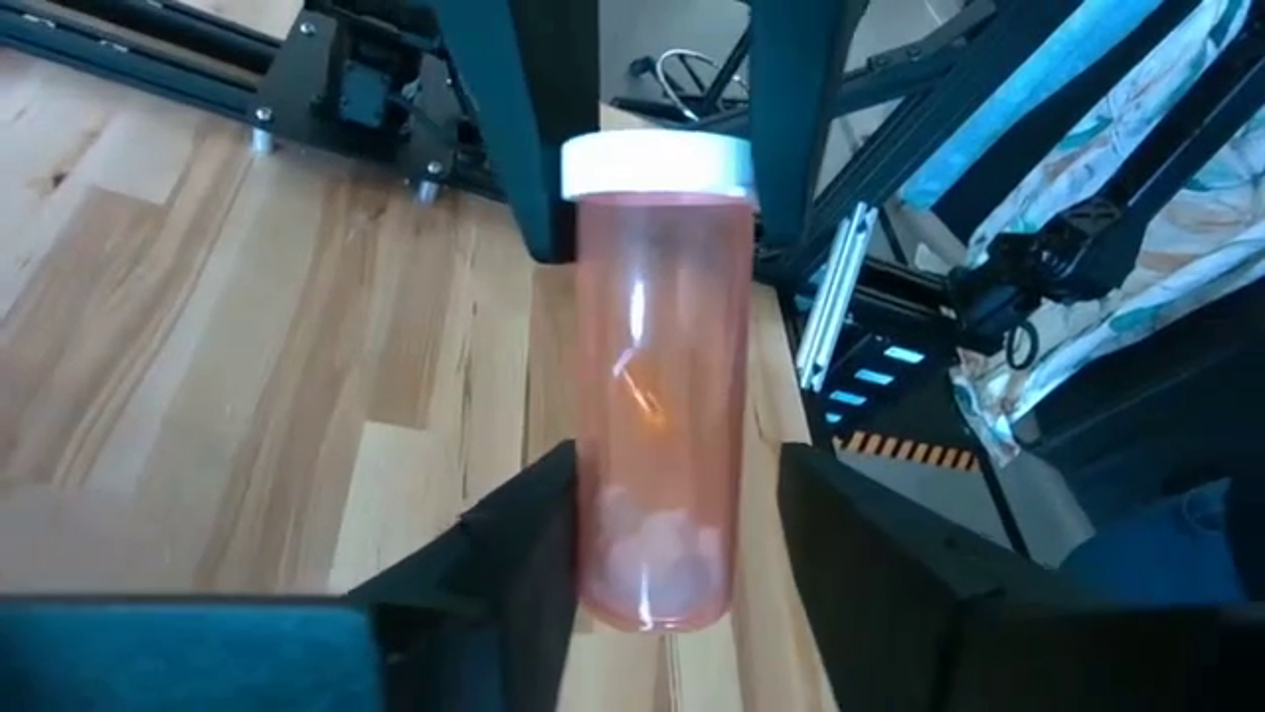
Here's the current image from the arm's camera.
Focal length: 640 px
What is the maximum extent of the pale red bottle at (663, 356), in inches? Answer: In the real world, the longest dimension of the pale red bottle at (663, 356) is about 2.9 in.
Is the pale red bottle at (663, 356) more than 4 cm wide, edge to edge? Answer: no
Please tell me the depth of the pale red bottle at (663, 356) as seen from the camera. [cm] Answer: The distance from the camera to the pale red bottle at (663, 356) is 9.3 cm.
